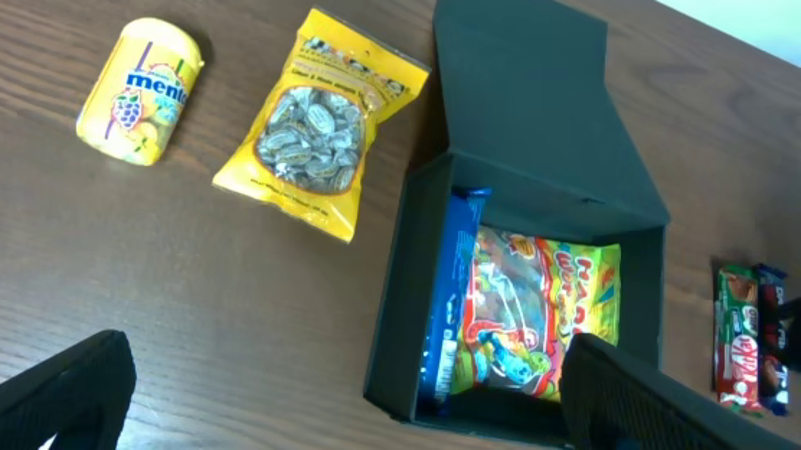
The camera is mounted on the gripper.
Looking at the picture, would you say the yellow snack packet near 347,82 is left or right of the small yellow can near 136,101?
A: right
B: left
A: right
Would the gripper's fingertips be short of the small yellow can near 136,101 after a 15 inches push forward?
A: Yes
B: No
B: No
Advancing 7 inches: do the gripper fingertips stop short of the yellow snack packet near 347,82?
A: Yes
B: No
A: Yes
